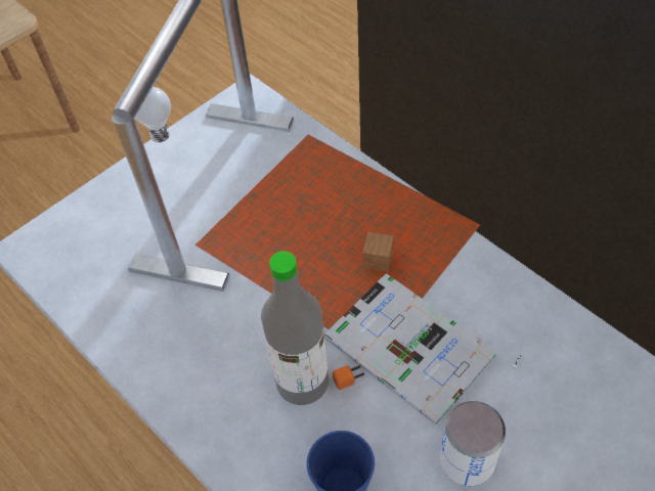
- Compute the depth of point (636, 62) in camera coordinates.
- Somewhere near 1241 mm.
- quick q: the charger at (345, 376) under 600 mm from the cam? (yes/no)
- no
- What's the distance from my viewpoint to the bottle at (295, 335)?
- It's roughly 971 mm from the lens.
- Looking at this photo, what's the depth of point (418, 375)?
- I'd say 1131 mm.
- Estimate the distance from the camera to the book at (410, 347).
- 1158 mm from the camera.
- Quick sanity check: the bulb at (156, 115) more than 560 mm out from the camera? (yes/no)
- yes
